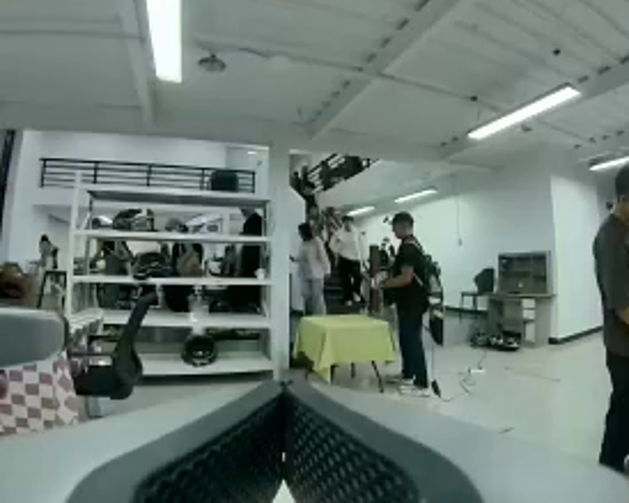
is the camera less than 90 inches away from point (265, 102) no
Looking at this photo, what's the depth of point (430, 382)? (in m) 3.47
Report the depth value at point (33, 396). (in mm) 1495
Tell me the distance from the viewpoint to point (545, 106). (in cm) 258
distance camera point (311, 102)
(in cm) 359
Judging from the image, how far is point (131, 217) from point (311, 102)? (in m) 2.24
